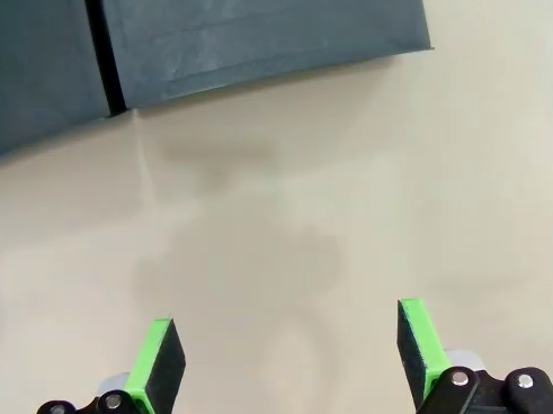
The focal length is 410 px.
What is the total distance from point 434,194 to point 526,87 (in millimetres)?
155

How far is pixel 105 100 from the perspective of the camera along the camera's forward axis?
0.24m

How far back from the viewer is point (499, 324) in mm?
345

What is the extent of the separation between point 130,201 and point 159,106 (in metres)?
0.08

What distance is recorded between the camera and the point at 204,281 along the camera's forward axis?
1.031ft

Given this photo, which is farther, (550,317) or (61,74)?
(550,317)

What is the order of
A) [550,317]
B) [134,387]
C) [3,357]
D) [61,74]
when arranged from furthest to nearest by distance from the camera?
1. [550,317]
2. [3,357]
3. [61,74]
4. [134,387]

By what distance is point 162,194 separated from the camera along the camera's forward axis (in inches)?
12.13

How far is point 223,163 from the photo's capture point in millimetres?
312

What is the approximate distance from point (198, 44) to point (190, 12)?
0.071ft

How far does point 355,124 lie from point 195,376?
24.6 cm

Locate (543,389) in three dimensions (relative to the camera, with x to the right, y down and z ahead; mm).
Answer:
(66, 46, 79)

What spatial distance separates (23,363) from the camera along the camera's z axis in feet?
0.98

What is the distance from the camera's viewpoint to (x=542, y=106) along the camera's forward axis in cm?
34.2

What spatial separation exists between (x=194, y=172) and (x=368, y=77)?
0.16m

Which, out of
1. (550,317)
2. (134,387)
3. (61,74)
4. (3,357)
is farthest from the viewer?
(550,317)

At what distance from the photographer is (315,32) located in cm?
24.9

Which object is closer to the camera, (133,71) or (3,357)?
(133,71)

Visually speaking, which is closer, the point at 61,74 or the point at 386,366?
the point at 61,74

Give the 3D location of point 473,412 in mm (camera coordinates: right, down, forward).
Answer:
(49, 51, 84)

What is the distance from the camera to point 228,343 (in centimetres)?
31.8

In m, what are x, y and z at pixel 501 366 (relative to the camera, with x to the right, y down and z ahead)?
(0.227, 0.161, 0.348)

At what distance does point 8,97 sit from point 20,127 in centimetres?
2.3
